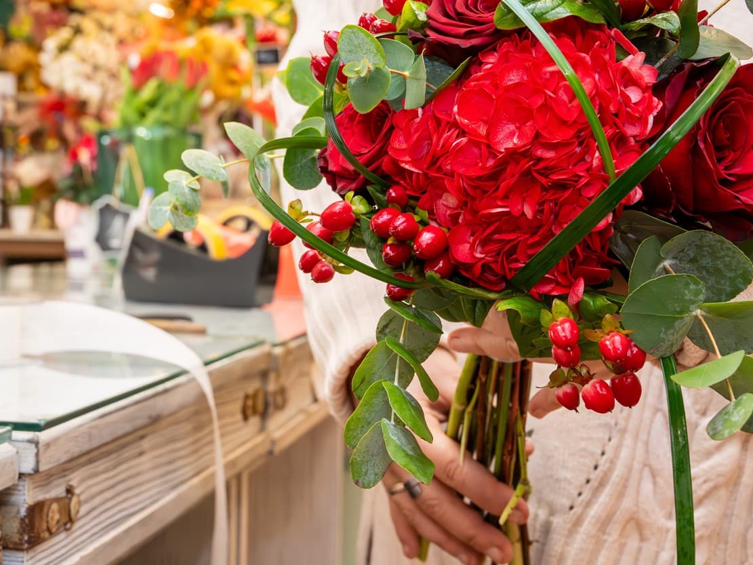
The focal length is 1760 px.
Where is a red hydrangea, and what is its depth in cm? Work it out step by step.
Pixel: (526, 150)
Edges: (449, 247), (625, 39)
Size in the image = √((625 − 449)² + (247 − 39)²) = 272 px
Real size ≈ 17.0 cm
Depth = focal length × real size / size in the image = 1760 × 17.0 / 272 = 110.0 cm
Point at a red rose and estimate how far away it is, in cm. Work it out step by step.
Pixel: (722, 152)
Edges: (701, 224), (747, 64)
Size in the image = √((747 − 701)² + (224 − 64)²) = 166 px
Real size ≈ 10.4 cm
Depth = focal length × real size / size in the image = 1760 × 10.4 / 166 = 110.3 cm
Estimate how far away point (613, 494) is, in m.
1.242
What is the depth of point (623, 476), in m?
1.240
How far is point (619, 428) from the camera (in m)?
1.244
